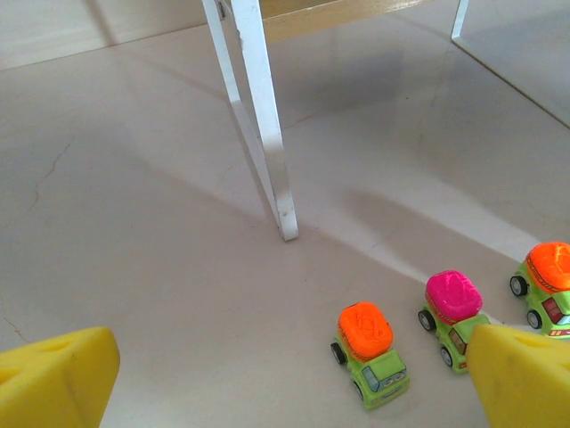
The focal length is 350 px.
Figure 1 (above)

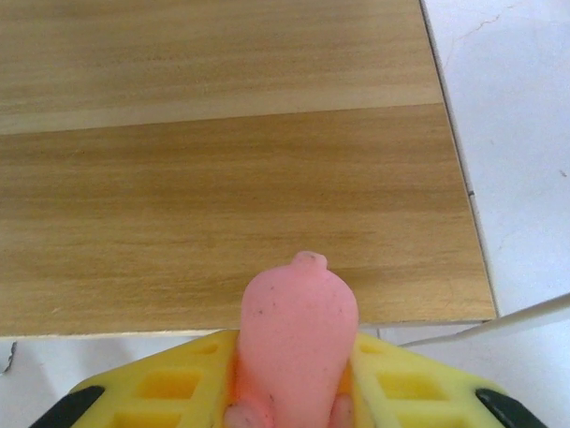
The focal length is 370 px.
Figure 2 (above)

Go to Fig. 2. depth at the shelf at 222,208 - 12.9 cm
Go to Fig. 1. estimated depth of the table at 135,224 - 30.1 cm
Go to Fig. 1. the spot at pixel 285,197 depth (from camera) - 23.5 cm
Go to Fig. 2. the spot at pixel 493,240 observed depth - 28.0 cm
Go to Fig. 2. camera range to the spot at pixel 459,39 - 36.1 cm
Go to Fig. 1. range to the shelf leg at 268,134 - 19.6 cm
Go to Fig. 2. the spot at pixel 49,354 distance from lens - 27.1 cm
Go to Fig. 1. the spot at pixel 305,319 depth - 23.3 cm
